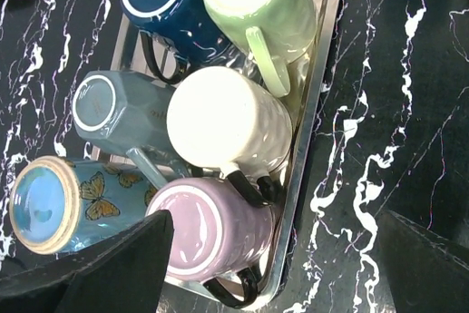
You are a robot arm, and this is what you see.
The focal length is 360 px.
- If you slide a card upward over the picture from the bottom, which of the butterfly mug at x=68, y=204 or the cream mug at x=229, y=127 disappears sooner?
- The butterfly mug
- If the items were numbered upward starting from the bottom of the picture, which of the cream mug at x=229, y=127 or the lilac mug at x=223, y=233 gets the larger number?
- The cream mug
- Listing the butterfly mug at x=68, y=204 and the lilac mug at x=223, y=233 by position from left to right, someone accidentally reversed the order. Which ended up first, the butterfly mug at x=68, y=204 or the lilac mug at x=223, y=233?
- The lilac mug
